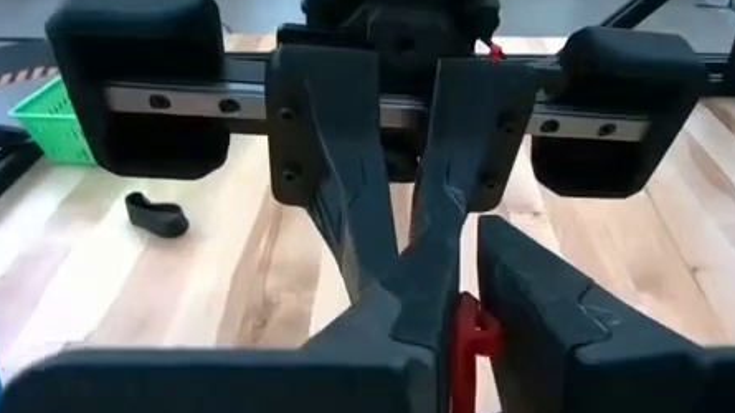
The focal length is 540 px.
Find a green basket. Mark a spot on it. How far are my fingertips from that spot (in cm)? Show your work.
Where the fingertips would meet: at (469, 237), depth ≈ 11.0 cm
Green basket: at (45, 114), depth ≈ 43.4 cm
Forward = object depth - fingertip depth = 43.4 - 11.0 = 32.4 cm
Right of the fingertips ≈ -31.6 cm
Down from the fingertips ≈ -4.3 cm
Total distance = sqrt(forward^2 + right^2 + down^2) = sqrt(32.4^2 + (-31.6)^2 + (-4.3)^2) = 45.5 cm
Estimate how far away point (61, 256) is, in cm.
37.7
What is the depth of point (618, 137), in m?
0.176
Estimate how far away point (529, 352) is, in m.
0.070
